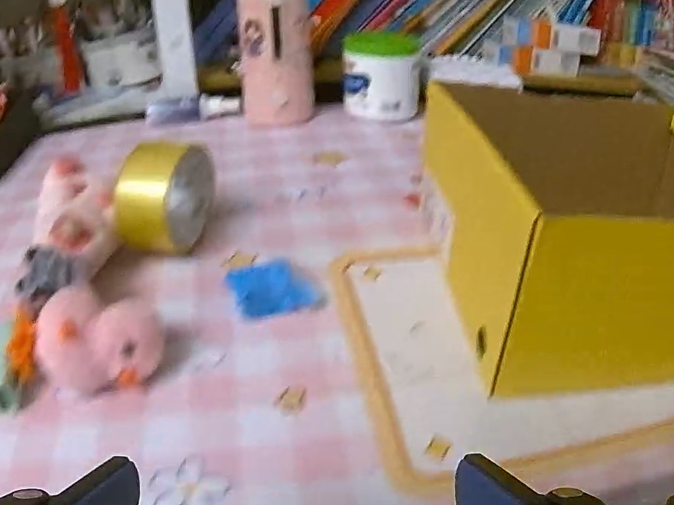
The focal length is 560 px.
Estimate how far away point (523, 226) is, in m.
0.238
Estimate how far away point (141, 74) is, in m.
0.797
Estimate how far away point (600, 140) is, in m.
0.407
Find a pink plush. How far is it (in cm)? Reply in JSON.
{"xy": [92, 347], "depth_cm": 29.2}
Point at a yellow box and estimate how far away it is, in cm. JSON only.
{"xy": [617, 246], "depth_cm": 23.1}
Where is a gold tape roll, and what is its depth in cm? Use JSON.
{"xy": [167, 182], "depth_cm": 36.9}
